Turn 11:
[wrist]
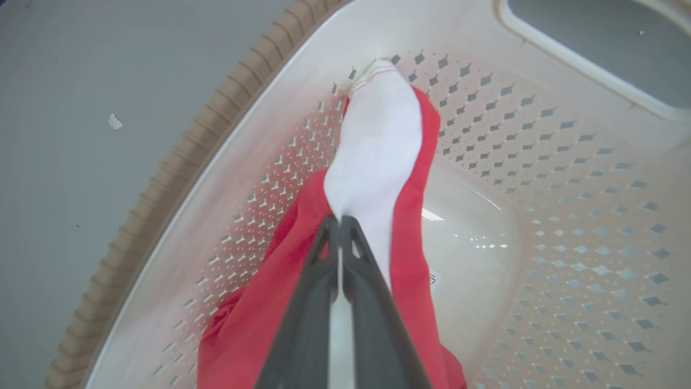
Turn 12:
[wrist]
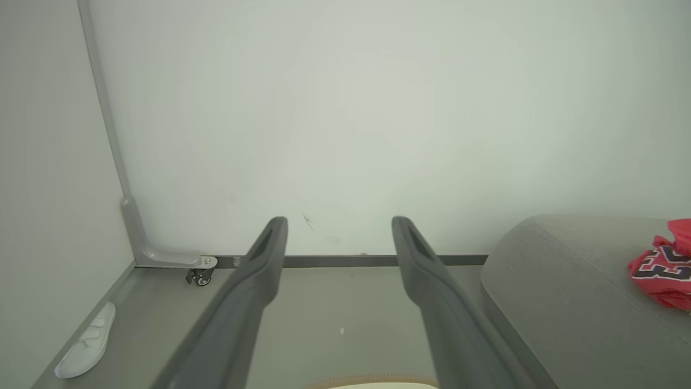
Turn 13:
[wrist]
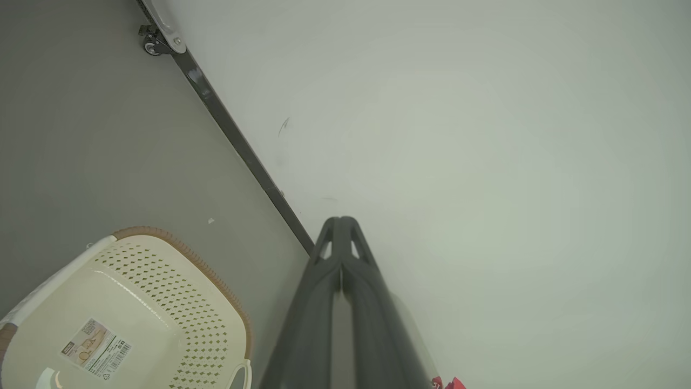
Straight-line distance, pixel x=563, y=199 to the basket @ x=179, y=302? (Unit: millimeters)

924

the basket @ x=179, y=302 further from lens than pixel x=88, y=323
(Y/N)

Y

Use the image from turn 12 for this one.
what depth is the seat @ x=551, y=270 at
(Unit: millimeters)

522

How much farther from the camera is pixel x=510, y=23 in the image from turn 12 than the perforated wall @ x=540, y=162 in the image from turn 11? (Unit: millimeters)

443

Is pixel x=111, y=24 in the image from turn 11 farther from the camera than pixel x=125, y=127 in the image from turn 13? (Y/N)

N

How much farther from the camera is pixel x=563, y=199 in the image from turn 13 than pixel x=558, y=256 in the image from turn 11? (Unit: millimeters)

538

